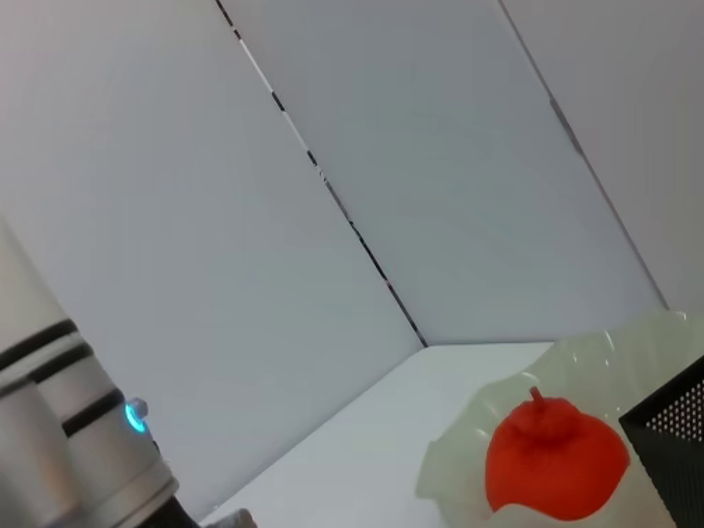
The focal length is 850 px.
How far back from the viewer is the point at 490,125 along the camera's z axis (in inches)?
27.54

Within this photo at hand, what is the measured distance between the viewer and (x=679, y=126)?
54.8cm

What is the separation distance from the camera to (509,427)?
50.8cm

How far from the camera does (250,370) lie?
939 mm

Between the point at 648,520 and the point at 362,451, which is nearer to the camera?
the point at 648,520

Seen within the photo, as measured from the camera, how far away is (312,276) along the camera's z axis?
0.976 metres

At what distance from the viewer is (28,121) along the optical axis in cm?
85.6

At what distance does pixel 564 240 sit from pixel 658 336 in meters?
0.158

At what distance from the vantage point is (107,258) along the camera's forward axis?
0.881 meters

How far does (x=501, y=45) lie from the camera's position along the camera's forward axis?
25.16 inches

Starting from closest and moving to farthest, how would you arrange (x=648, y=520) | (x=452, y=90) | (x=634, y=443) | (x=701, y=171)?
(x=634, y=443)
(x=648, y=520)
(x=701, y=171)
(x=452, y=90)

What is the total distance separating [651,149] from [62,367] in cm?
40.9

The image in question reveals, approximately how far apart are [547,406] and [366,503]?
25.5cm

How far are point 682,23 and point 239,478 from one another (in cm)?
64.7

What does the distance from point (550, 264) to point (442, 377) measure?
20.7cm

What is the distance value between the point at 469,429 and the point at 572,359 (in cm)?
9.2

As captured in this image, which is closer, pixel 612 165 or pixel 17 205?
pixel 612 165

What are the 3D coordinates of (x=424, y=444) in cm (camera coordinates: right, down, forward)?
(6.4, 16.0, 74.9)

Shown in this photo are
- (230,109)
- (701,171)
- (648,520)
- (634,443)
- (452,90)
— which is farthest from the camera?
(230,109)

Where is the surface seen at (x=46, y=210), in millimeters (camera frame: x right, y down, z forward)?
(-305, -53, 859)

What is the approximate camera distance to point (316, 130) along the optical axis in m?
0.946

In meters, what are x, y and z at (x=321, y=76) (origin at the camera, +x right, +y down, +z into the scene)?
(-0.031, -0.193, 0.871)
